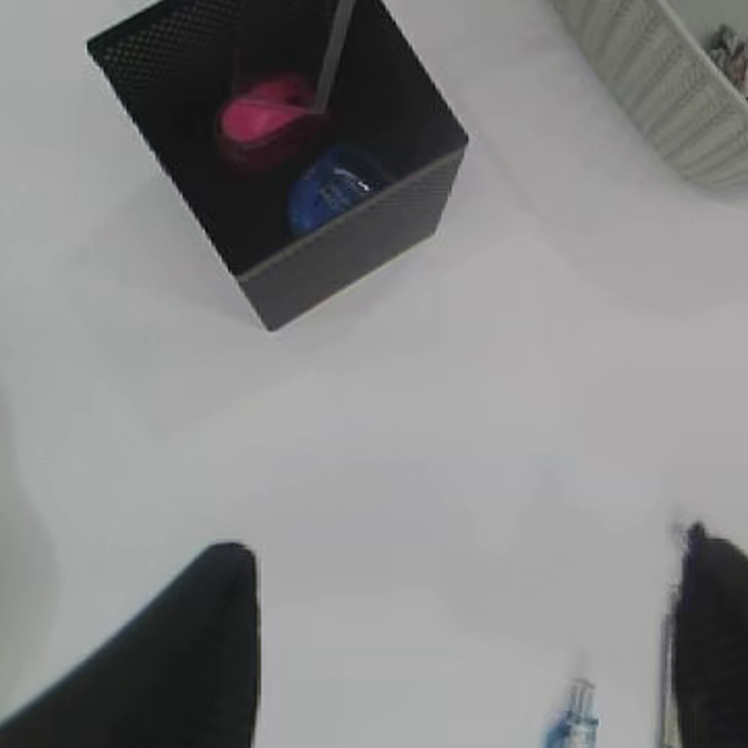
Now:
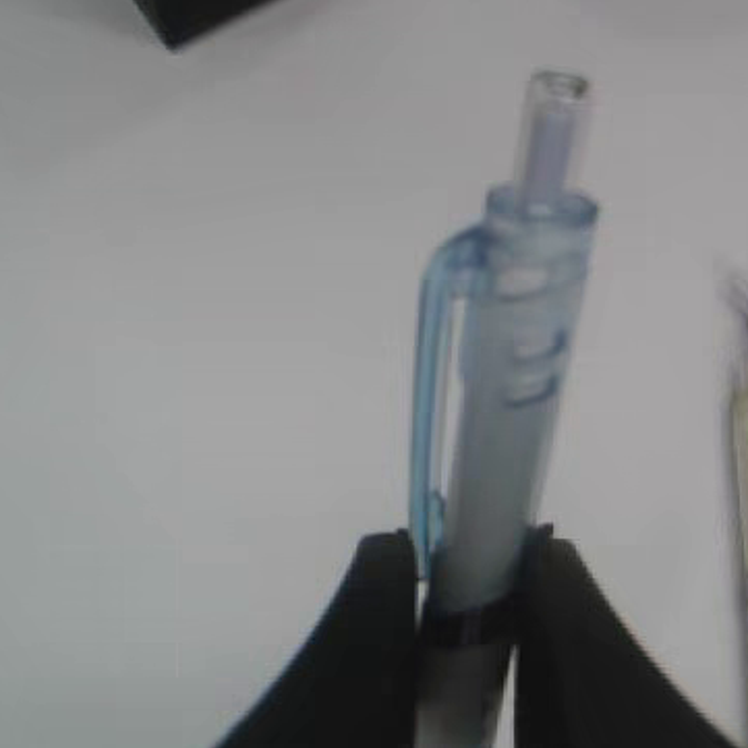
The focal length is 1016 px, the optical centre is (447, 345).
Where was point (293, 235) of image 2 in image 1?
[365, 493]
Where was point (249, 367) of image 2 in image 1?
[336, 600]
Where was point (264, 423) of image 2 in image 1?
[346, 643]
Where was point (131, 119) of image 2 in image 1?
[242, 394]
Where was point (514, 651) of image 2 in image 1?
on the gripper
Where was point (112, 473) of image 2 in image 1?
hidden
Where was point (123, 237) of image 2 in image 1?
[241, 496]
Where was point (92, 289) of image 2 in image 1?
[221, 539]
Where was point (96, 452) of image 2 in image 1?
hidden
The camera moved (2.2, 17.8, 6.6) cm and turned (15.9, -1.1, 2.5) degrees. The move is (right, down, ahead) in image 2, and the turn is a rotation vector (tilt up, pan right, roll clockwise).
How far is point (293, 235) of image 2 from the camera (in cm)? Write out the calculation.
Same point in image 1: (365, 493)
Lens distortion: small
With the camera's turn undone = (365, 493) rotated by (-15.9, 1.1, -2.5) degrees = (392, 804)
Disparity in y = 804 - 235 = 569 px
Pixels from centre = 804 - 345 = 459 px
Depth = (focal length * move down - pixels from centre * move ahead) / disparity = (1016 * 17.8 - 459 * 6.6) / 569 = (18084.8 - 3029.4) / 569 = 15055.4 / 569 = 26.5 cm
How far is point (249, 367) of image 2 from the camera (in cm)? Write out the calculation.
Same point in image 1: (336, 600)
Lens distortion: small
With the camera's turn undone = (336, 600) rotated by (-15.9, 1.1, -2.5) degrees = (363, 935)
Disparity in y = 935 - 367 = 568 px
Pixels from centre = 935 - 345 = 590 px
Depth = (focal length * move down - pixels from centre * move ahead) / disparity = (1016 * 17.8 - 590 * 6.6) / 568 = (18084.8 - 3894) / 568 = 14190.8 / 568 = 25.0 cm
